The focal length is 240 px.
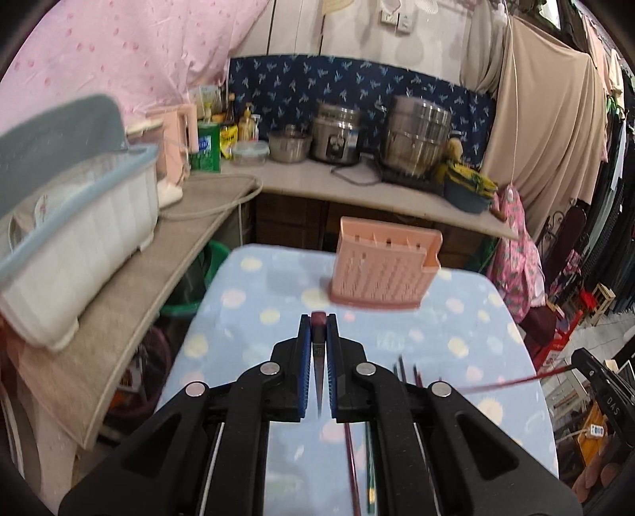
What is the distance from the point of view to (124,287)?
0.314m

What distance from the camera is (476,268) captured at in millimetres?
1016

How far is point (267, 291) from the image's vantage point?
450 millimetres

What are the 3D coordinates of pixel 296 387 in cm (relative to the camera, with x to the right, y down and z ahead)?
(-0.7, 4.1, 6.9)

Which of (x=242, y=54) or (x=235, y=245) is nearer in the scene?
(x=235, y=245)

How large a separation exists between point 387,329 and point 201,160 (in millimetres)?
767

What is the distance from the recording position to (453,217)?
78.0cm

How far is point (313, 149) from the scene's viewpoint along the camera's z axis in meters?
0.991

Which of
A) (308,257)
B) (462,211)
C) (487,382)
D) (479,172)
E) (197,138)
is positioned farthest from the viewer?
(479,172)

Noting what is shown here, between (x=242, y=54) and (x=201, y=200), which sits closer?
(x=201, y=200)

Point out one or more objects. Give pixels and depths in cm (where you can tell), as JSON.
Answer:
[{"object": "white dish rack", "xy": [67, 238]}, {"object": "dark red chopstick", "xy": [318, 318]}, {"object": "pink perforated utensil basket", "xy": [381, 270], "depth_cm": 38.9}]

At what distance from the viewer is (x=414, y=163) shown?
2.859 ft

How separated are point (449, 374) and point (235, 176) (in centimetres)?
77.5

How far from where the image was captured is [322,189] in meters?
0.776

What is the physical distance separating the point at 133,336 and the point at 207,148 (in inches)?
26.41

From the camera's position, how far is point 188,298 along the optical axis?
63.9 cm

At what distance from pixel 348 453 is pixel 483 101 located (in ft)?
5.051

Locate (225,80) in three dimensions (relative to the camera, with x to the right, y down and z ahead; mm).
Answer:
(-501, -957, 994)
